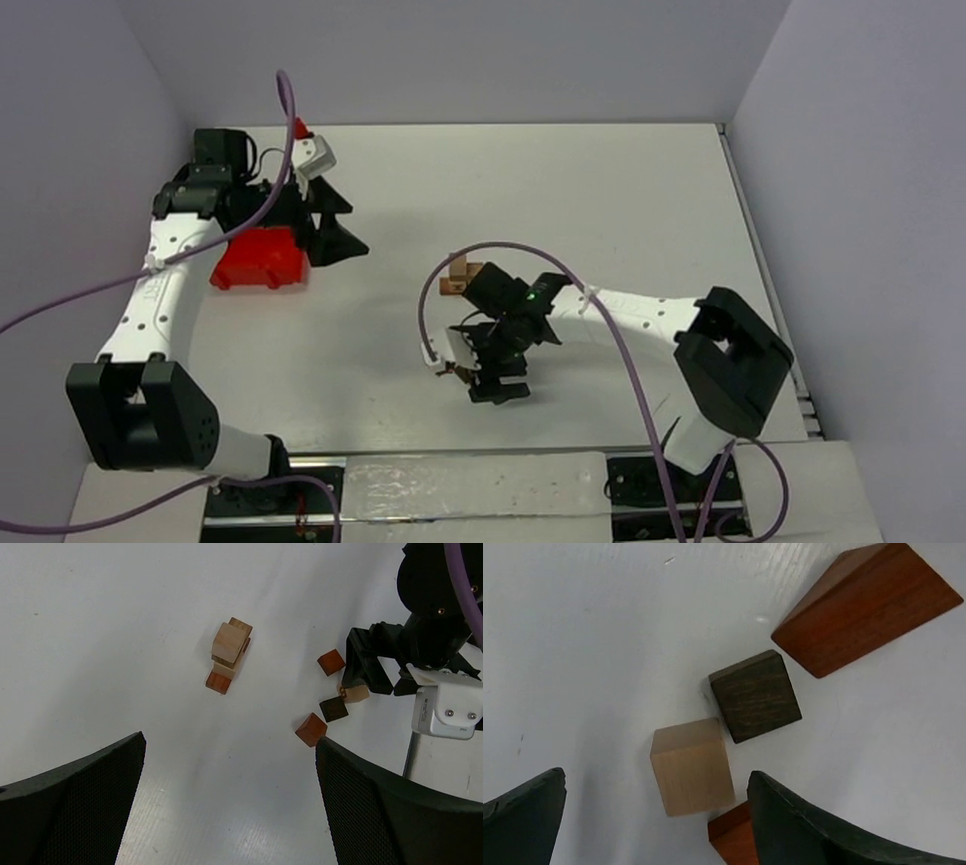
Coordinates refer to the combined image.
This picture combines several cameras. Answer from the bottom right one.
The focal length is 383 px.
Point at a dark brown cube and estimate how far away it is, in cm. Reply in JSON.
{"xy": [755, 695], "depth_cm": 15.5}
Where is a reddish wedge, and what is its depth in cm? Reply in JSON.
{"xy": [865, 606], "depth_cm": 12.8}
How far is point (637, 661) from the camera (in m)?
0.166
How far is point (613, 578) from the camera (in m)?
0.155
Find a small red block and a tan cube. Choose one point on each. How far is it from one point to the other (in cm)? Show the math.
Small red block: pixel (734, 840), depth ≈ 17.9 cm
Tan cube: pixel (690, 765), depth ≈ 15.0 cm
Gap across the image ≈ 4.4 cm
Depth gap = 17.9 - 15.0 = 2.9 cm
Distance = √(gap across the image² + depth gap²) = √(4.4² + 2.9²) = 5.3 cm
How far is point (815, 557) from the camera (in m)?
0.149
